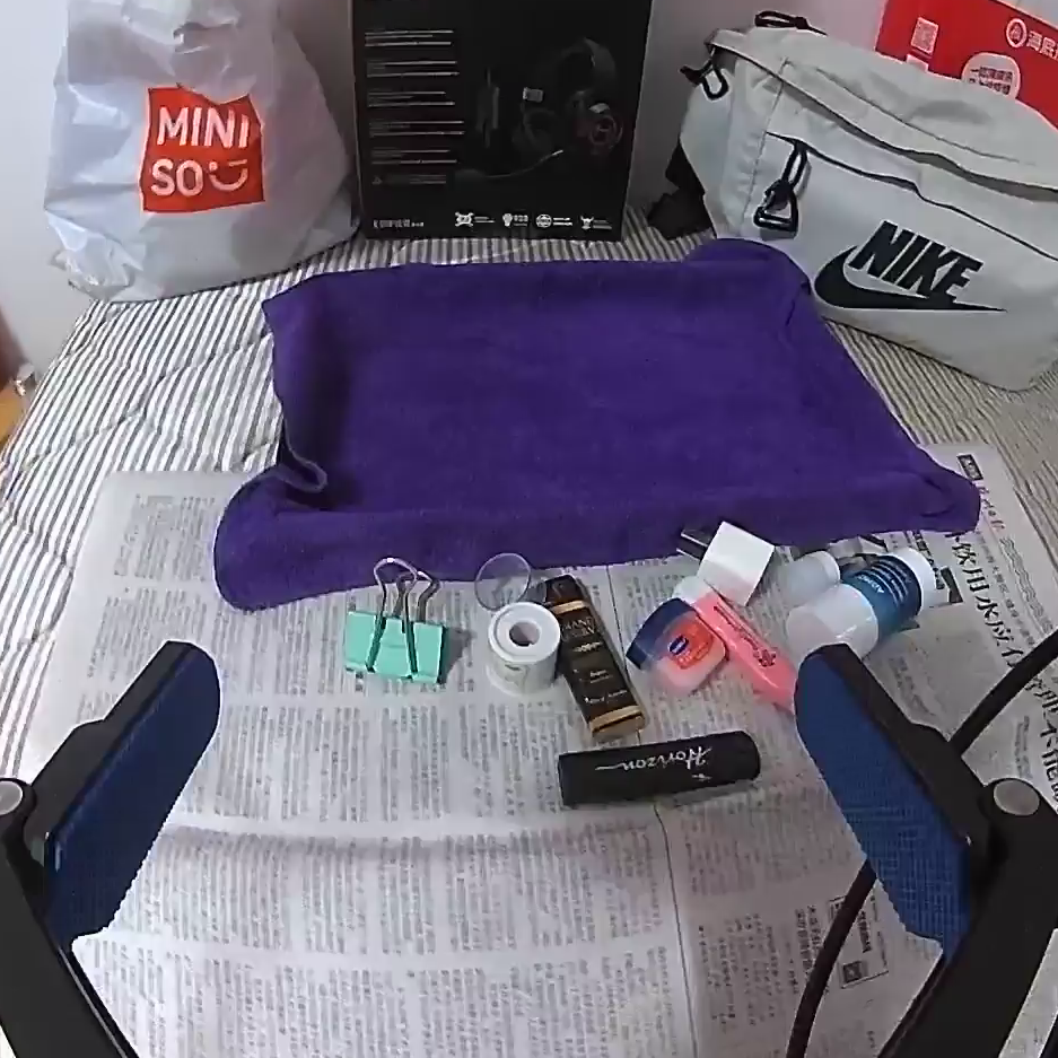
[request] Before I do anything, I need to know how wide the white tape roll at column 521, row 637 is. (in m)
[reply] Maybe 0.03 m.
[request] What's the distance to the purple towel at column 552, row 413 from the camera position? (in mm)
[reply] Estimated at 390 mm.
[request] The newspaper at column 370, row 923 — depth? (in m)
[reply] Approximately 0.20 m.
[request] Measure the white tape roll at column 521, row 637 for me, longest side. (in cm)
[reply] Roughly 4 cm at its longest.
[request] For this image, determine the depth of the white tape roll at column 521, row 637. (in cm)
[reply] 28 cm, roughly.
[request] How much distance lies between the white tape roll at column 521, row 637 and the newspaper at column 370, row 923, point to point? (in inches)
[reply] They're about 5 in apart.
